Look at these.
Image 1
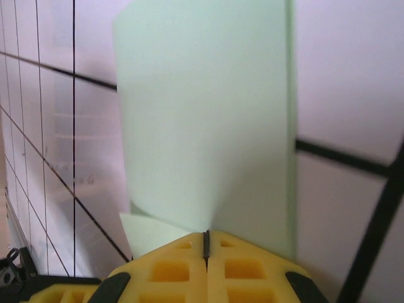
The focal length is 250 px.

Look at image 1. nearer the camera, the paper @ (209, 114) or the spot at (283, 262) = spot at (283, 262)
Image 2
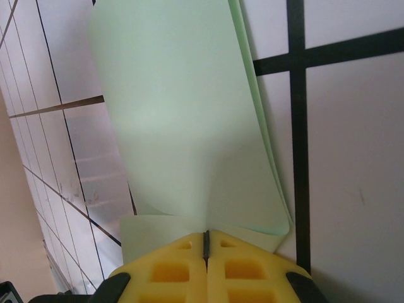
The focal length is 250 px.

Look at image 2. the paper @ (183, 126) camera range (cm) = 9
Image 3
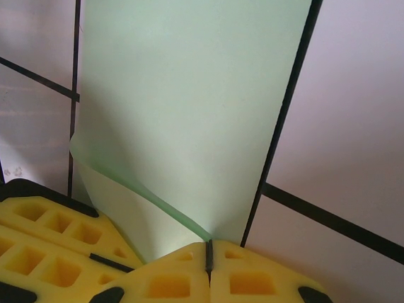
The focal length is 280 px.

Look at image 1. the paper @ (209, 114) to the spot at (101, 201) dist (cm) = 12
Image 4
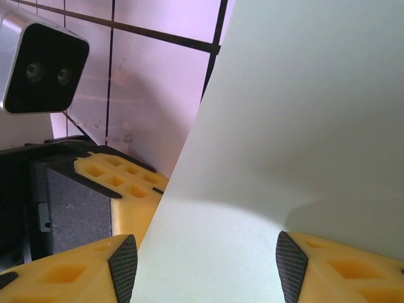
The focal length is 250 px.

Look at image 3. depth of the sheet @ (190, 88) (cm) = 9
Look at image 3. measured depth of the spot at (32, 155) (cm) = 17
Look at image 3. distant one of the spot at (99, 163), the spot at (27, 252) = spot at (99, 163)
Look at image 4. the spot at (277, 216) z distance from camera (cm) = 10
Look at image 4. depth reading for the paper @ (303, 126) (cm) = 9
